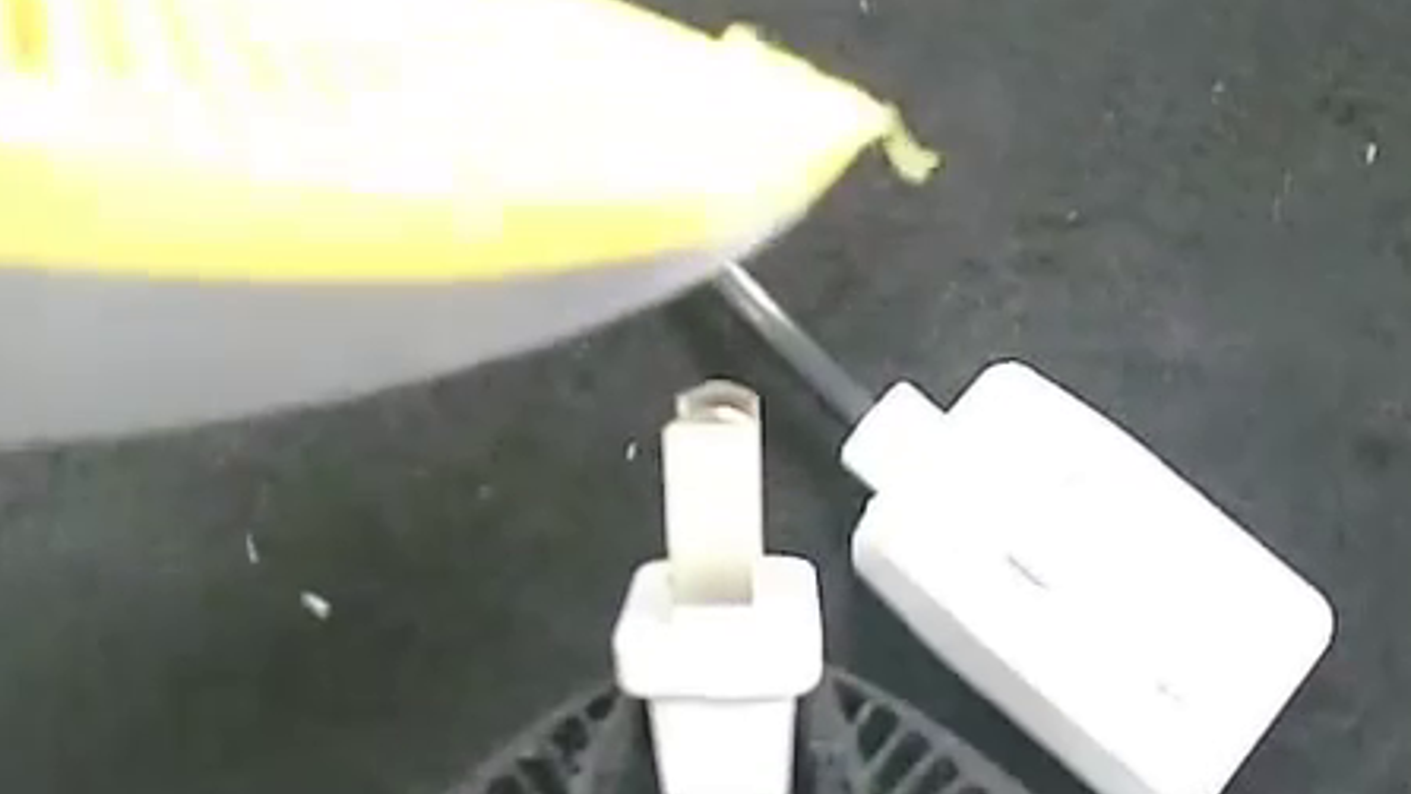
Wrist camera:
**Question:** If a pointer landed on the gripped plug when it was meant for the socket block @ <1099, 580>, which direction would correct it, right or left?
**Answer:** right

**Question:** Turned a quarter turn clockwise, would the socket block @ <1099, 580> sit above the gripped plug in the picture?
**Answer:** no

